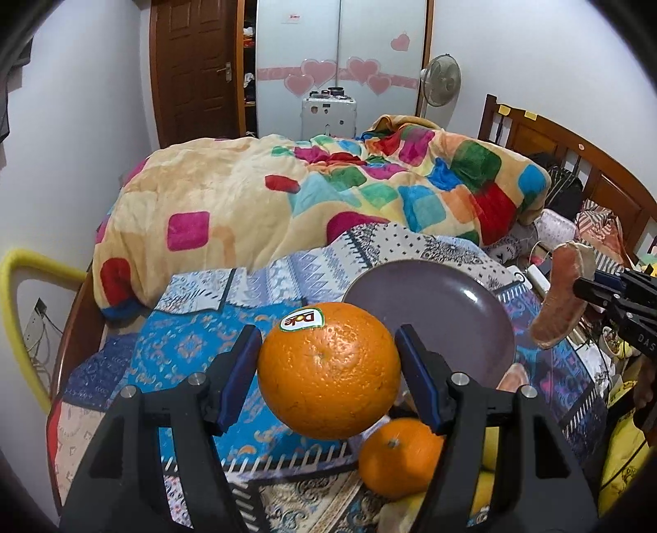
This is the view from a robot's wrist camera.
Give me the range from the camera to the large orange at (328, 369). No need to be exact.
9 cm.
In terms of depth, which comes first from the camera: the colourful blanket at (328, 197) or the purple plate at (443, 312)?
The purple plate.
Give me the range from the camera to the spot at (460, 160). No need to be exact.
64 cm.
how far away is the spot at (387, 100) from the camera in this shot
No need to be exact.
175 cm.
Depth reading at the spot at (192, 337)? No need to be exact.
23 cm.
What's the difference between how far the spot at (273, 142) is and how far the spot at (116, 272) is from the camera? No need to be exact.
38 cm.
